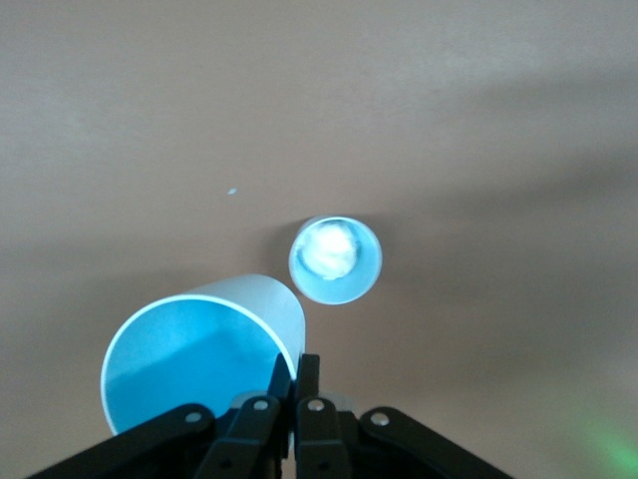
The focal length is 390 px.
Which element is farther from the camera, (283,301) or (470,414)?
(470,414)

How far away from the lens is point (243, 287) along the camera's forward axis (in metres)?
0.175

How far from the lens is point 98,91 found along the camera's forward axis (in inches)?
13.70

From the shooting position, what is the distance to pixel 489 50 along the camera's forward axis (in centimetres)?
38.1

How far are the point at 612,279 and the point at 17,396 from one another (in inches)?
26.75

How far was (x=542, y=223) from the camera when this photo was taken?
42.9 centimetres

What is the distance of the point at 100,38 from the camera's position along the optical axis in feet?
1.112

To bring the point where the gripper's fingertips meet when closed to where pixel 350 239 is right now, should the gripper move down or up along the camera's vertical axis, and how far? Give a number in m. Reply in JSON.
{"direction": "up", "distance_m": 0.066}

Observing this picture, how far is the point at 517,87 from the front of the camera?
393 millimetres

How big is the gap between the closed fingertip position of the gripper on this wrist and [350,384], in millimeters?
302

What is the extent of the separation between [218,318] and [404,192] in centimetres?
25.3

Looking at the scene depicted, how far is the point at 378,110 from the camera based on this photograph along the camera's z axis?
38.1cm

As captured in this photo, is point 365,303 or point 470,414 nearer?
point 365,303

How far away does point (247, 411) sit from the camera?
0.378 ft

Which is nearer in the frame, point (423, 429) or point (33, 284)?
point (423, 429)

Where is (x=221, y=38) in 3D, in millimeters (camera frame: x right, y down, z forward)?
(-92, -187, 350)

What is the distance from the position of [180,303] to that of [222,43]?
273mm

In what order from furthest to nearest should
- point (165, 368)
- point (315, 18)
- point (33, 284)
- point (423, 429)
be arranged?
point (33, 284), point (315, 18), point (165, 368), point (423, 429)

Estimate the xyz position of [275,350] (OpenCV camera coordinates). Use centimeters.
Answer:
(-2.7, 6.1, 22.2)

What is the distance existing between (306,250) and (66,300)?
0.249 m

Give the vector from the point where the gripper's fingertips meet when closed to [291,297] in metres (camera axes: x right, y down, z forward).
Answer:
(-0.005, -0.035, 0.032)

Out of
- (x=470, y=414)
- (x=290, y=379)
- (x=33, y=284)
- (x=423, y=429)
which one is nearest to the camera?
(x=423, y=429)

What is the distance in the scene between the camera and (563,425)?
497 mm

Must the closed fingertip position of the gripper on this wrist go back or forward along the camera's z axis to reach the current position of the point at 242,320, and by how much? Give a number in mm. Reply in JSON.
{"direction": "forward", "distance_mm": 61}

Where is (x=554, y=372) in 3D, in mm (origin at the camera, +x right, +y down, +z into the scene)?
(290, 160, 477)

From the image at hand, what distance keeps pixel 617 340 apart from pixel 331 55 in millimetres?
482

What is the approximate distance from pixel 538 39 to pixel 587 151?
0.131 metres
